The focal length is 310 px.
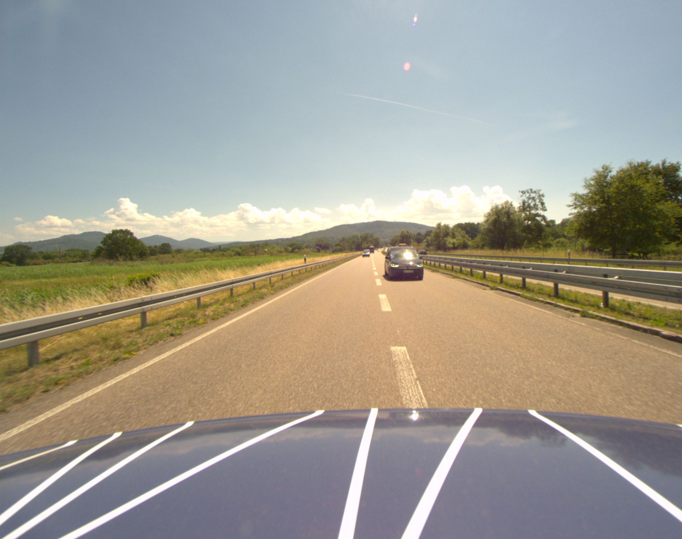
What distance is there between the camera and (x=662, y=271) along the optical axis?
631 inches

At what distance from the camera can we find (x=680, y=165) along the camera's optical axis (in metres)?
34.3

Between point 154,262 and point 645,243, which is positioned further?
point 154,262

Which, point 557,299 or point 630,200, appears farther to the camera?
point 630,200

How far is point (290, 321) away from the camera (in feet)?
25.2

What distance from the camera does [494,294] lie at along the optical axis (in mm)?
10589

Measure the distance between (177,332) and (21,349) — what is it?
2472 millimetres

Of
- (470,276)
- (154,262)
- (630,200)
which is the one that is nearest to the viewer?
(470,276)

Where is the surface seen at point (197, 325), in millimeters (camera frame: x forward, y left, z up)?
(7382, 3171, -1250)

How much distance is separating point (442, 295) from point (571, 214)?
29286 mm

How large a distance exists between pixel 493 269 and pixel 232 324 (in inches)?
413

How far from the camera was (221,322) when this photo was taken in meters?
8.00

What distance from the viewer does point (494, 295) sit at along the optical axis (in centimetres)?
1025

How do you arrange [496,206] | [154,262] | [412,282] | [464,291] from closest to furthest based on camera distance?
[464,291]
[412,282]
[496,206]
[154,262]

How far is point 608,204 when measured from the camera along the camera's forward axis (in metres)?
27.1

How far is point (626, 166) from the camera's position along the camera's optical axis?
26.4 metres

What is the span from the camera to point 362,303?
977 centimetres

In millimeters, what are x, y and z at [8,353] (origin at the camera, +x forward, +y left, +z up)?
(4335, 4066, -1020)

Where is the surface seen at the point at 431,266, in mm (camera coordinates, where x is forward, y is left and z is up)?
(25558, -7791, 228)

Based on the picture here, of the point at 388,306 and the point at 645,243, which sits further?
the point at 645,243

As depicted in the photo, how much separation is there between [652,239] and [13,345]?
38.8 meters

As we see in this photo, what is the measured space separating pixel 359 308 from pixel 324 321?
1.82 m

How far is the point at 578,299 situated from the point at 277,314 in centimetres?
875
